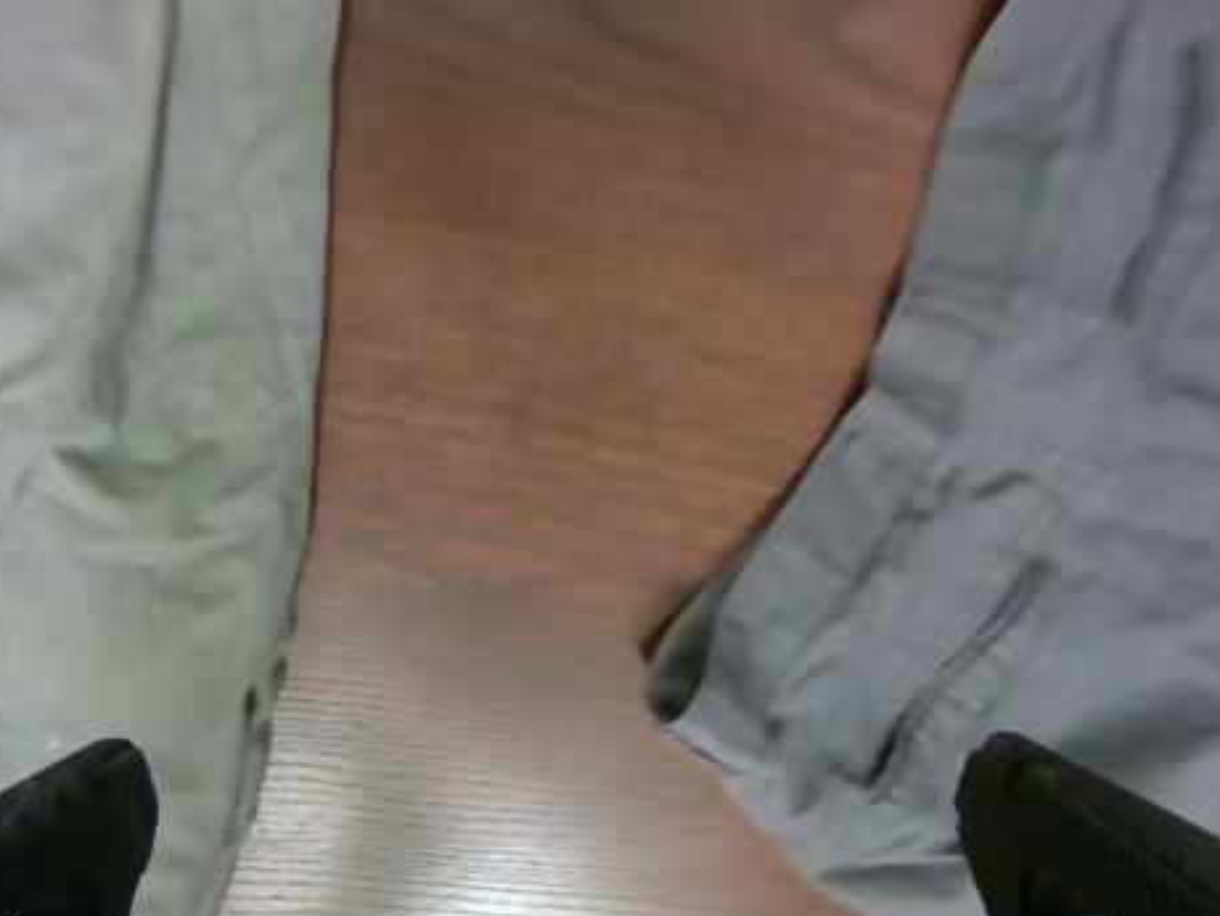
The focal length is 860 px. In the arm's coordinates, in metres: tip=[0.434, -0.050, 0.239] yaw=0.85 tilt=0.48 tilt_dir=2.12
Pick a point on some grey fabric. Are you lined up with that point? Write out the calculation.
Grey fabric: at (1073, 559)
Where the gripper would land: (462, 566)
Offset right in the picture ≈ 0.266 m
Offset up in the picture ≈ 0.002 m
Picture right, in the arm's axes = (cos(yaw), sin(yaw)) = (cos(0.85), sin(0.85)) = (0.660, 0.751)
Picture up, in the arm's axes = (-sin(yaw), cos(yaw)) = (-0.751, 0.660)
Move = offset right × picture right + offset up × picture up = 0.266 × (0.660, 0.751) + 0.002 × (-0.751, 0.660) = (0.174, 0.201) m
Target = tip + move = (0.434, -0.050) + (0.174, 0.201) = (0.608, 0.151) m
Distance to move = √(0.174² + 0.201²) = 0.266 m
Lined up (within 0.02 m)? 0.266 ≥ 0.02, so no
